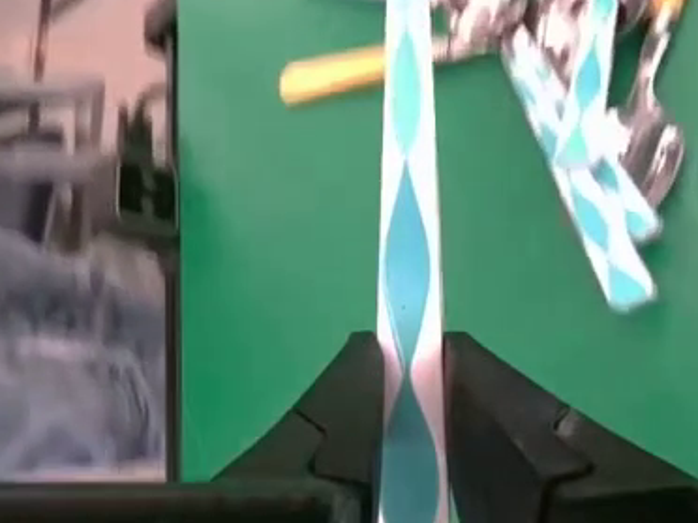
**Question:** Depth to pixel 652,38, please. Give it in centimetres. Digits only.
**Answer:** 23.9

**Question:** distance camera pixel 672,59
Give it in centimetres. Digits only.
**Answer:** 23.7

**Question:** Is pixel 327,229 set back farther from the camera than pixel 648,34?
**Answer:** Yep

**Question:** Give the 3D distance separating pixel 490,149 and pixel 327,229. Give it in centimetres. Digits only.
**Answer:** 9.2

